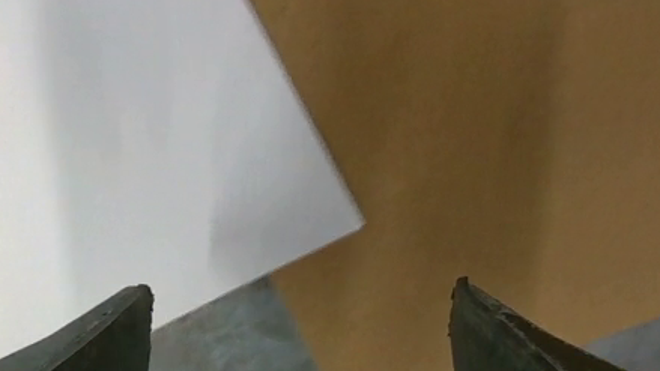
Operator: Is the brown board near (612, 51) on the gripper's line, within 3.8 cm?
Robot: no
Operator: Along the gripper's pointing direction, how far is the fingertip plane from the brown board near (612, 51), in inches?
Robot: about 2.1 in
